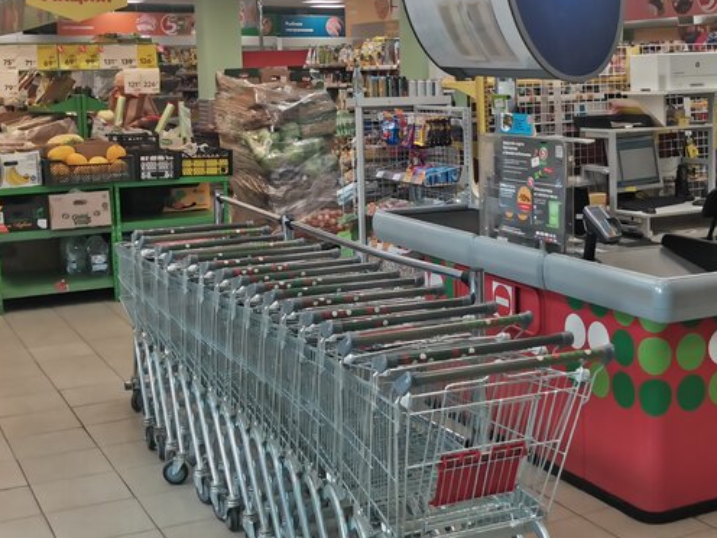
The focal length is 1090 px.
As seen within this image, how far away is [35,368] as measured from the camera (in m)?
6.94

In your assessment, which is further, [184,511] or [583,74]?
[184,511]

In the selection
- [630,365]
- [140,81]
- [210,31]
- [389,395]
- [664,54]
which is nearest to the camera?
[389,395]

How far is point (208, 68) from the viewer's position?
17208 mm

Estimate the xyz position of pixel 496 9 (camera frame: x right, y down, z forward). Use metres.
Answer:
(0.42, -0.80, 3.29)

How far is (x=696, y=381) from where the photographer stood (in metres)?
4.19

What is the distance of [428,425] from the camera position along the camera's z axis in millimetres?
3016

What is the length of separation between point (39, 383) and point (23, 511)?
1980 millimetres

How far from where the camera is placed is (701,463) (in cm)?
428

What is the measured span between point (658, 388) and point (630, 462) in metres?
0.35

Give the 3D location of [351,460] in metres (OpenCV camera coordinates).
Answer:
(-0.01, 0.56, 3.23)

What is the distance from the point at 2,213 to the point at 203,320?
465cm

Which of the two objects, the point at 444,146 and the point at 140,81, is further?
the point at 140,81

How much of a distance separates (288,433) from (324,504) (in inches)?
31.9

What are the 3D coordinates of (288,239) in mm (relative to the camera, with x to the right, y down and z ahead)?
(-321, -141, 5129)

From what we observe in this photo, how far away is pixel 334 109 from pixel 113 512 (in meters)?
6.76

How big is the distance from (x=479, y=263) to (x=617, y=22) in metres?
1.74

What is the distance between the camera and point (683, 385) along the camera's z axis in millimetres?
4173

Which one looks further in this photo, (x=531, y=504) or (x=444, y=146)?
(x=444, y=146)

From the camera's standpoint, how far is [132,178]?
8.85 metres

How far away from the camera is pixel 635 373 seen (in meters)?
4.24

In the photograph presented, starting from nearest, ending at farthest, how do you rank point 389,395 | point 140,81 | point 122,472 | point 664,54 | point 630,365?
point 389,395, point 630,365, point 122,472, point 664,54, point 140,81

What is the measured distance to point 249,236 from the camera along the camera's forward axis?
529 cm
